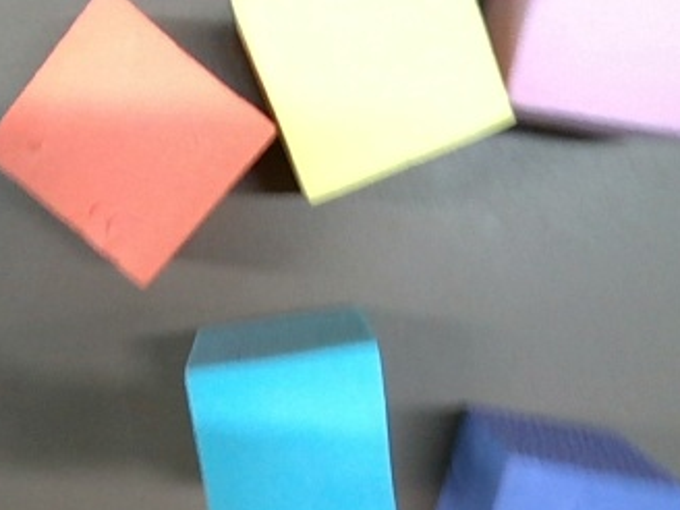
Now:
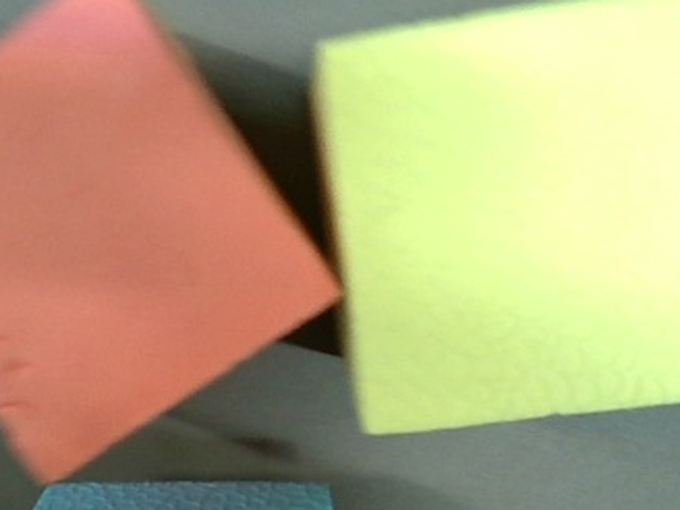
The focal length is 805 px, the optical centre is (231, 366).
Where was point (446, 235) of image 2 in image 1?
[323, 80]
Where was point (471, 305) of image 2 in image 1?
[346, 115]
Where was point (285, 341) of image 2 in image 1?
[263, 193]
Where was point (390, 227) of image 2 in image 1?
[292, 84]
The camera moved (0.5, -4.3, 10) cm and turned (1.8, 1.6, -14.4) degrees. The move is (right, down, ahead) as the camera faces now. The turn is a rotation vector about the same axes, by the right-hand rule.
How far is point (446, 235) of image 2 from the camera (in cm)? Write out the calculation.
Match in image 1: (323, 80)
Lens distortion: small
Corrected for the turn = (323, 80) rotated by (-1.8, -1.6, 14.4) degrees = (364, 137)
Shift in y = 137 - 235 = -98 px
Pixels from centre = 137 - 366 = -229 px
Depth = (focal length * move down - pixels from centre * move ahead) / shift = (805 * (-4.3) - (-229) * 10) / (-98) = (-3461.5 - (-2290)) / (-98) = -1171.5 / (-98) = 12.0 cm
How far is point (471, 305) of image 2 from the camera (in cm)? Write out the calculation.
Match in image 1: (346, 115)
Lens distortion: small
Corrected for the turn = (346, 115) rotated by (-1.8, -1.6, 14.4) degrees = (377, 176)
Shift in y = 176 - 305 = -129 px
Pixels from centre = 176 - 366 = -190 px
Depth = (focal length * move down - pixels from centre * move ahead) / shift = (805 * (-4.3) - (-190) * 10) / (-129) = (-3461.5 - (-1900)) / (-129) = -1561.5 / (-129) = 12.1 cm
